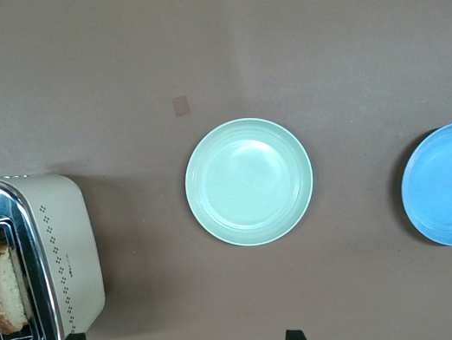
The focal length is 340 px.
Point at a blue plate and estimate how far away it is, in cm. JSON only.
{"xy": [442, 186], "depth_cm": 53.9}
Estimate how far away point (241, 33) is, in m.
0.514
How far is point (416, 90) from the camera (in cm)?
52.6
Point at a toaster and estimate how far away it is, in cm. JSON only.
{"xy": [35, 214], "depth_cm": 38.6}
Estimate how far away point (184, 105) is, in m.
0.529
